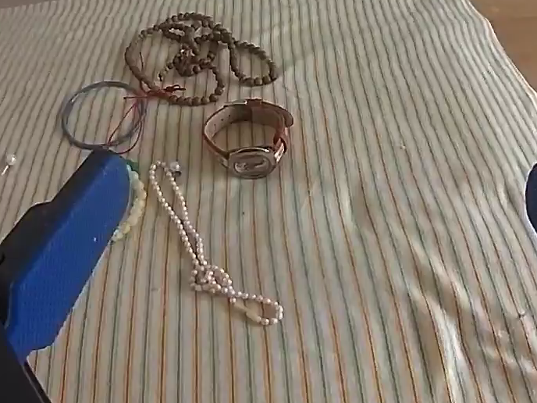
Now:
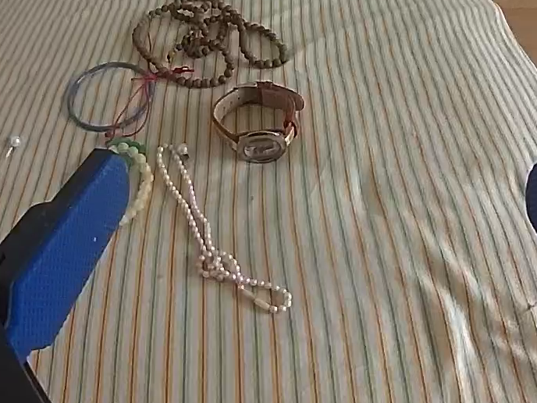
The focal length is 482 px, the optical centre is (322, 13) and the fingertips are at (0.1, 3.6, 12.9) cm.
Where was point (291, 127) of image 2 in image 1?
[281, 144]
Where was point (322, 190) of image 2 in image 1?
[313, 204]
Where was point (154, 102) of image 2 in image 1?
[146, 120]
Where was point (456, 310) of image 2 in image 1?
[447, 321]
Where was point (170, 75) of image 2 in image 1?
[162, 93]
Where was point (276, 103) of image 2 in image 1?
[266, 120]
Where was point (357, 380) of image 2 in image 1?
[348, 390]
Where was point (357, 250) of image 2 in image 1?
[348, 263]
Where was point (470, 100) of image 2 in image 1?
[458, 114]
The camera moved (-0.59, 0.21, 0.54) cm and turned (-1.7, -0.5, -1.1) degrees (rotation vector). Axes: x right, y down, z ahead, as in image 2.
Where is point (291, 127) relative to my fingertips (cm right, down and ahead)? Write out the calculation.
In image 1: (281, 144)
Lens distortion: small
Without the rotation = (281, 144) rotated by (1.7, 0.5, 1.1) degrees = (283, 128)
Disparity in x = 283 - 291 = -8 px, too small to triangulate
Depth by eye ≈ 31.5 cm
Right of the camera ≈ -2.1 cm
Down from the camera ≈ 7.6 cm
Offset = (right, down, depth) - fingertips = (-2.1, 7.6, 31.5) - (0.1, 3.6, 12.9) = (-2.2, 4.0, 18.6) cm
Between the fingers? no
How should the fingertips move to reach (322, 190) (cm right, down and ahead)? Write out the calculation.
In image 1: (313, 204)
Lens distortion: small
Without the rotation = (313, 204) rotated by (1.7, 0.5, 1.1) degrees = (314, 187)
Disparity in x = 314 - 322 = -8 px, too small to triangulate
Depth by eye ≈ 29.3 cm
Right of the camera ≈ 0.0 cm
Down from the camera ≈ 11.2 cm
Offset = (right, down, depth) - fingertips = (0.0, 11.2, 29.3) - (0.1, 3.6, 12.9) = (-0.1, 7.6, 16.4) cm
Between the fingers? no
